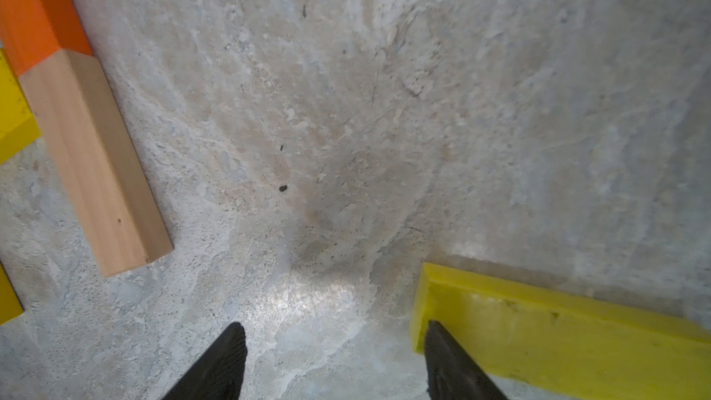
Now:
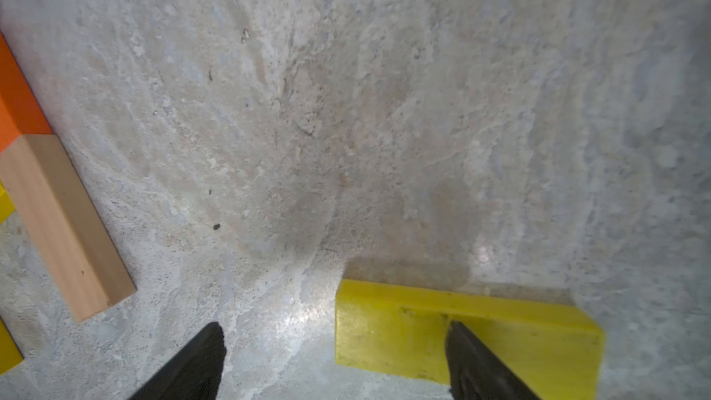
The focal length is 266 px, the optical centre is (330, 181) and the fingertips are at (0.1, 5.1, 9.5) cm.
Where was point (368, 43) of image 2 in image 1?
out of view
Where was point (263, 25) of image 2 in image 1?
out of view
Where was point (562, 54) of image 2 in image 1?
out of view
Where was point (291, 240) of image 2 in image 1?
[370, 213]
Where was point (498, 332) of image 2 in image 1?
[615, 338]
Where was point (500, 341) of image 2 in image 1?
[613, 347]
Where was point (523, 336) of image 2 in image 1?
[641, 345]
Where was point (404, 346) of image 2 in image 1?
[499, 342]
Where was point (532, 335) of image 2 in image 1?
[653, 345]
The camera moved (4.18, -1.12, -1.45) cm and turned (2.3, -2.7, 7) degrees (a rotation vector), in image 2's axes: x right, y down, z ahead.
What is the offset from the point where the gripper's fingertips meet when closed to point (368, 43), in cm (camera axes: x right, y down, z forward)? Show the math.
Match in image 1: out of view, so can't triangulate
Estimated depth ≈ 10.5 cm
Right of the camera ≈ 1.5 cm
Down from the camera ≈ -5.1 cm
From the fingertips = (right, down, depth) - fingertips = (1.5, -5.1, 10.5) - (0.1, 5.1, 9.5) = (1.4, -10.2, 1.0) cm
If I closed now, would that point be between the fingertips? no
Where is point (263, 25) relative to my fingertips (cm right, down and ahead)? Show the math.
Match in image 1: out of view, so can't triangulate
Estimated depth ≈ 11.3 cm
Right of the camera ≈ -2.9 cm
Down from the camera ≈ -6.2 cm
From the fingertips = (right, down, depth) - fingertips = (-2.9, -6.2, 11.3) - (0.1, 5.1, 9.5) = (-3.0, -11.3, 1.8) cm
If I closed now, would that point be between the fingertips? no
